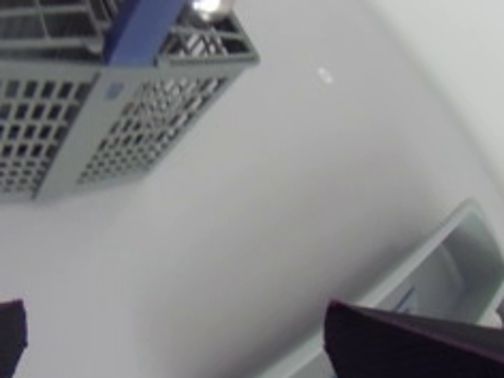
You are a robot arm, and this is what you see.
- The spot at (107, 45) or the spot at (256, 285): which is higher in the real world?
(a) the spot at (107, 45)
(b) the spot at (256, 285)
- a
